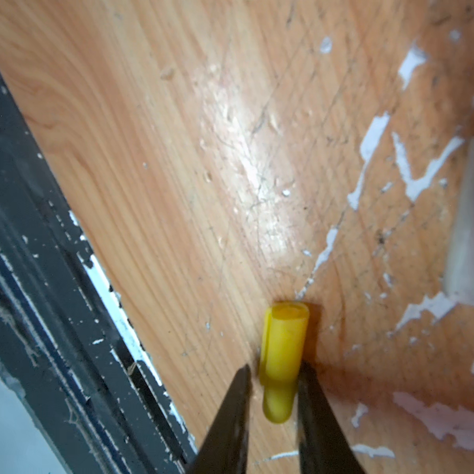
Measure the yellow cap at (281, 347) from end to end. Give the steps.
Actual size ≈ 4.0 cm
Edges: (269, 419), (289, 302)
Size in pixels = √((289 − 269)² + (419 − 302)²) = 119 px
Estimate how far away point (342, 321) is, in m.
0.09
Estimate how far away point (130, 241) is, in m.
0.10
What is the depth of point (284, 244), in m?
0.08
